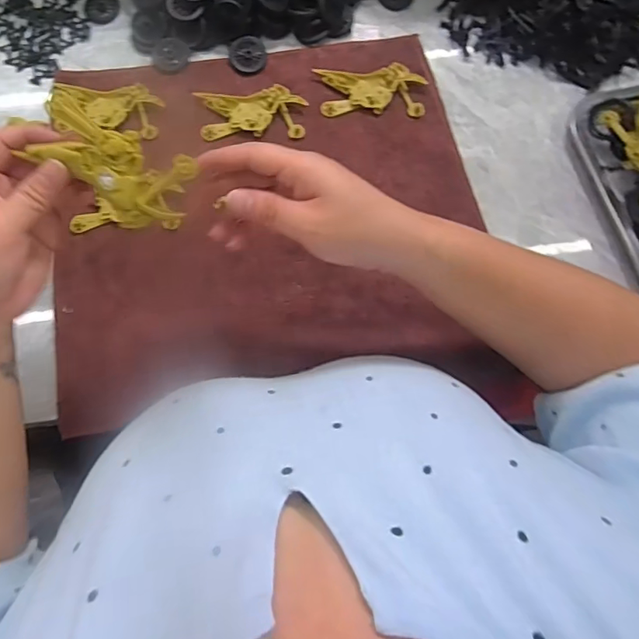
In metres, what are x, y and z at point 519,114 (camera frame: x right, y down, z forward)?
(0.198, -0.212, 0.513)

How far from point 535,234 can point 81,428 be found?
43.3cm

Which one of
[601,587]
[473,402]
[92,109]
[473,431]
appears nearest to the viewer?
[601,587]

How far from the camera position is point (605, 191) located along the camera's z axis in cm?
49.0

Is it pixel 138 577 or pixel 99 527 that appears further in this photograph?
pixel 99 527

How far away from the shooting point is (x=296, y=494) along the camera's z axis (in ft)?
0.87

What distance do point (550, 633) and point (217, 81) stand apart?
0.46m

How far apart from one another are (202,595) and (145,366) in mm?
222

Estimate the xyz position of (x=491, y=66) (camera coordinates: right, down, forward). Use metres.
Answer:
(0.177, -0.268, 0.513)

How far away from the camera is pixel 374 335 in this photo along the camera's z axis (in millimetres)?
465

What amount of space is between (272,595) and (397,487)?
0.251 feet

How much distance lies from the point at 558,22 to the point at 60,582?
0.60 meters

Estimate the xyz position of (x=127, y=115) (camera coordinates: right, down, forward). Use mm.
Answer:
(-185, -197, 429)

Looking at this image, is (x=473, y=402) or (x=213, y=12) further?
(x=213, y=12)

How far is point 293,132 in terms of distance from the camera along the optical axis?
0.46m

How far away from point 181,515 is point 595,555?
0.576 feet

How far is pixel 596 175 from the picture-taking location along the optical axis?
49.4 cm

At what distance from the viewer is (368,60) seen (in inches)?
18.76

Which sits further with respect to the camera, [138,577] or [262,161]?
[262,161]

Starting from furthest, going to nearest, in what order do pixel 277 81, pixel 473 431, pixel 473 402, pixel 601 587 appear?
pixel 277 81, pixel 473 402, pixel 473 431, pixel 601 587

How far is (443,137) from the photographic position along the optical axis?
1.602 feet

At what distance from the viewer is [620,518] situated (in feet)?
0.88

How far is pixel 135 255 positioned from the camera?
0.42 metres
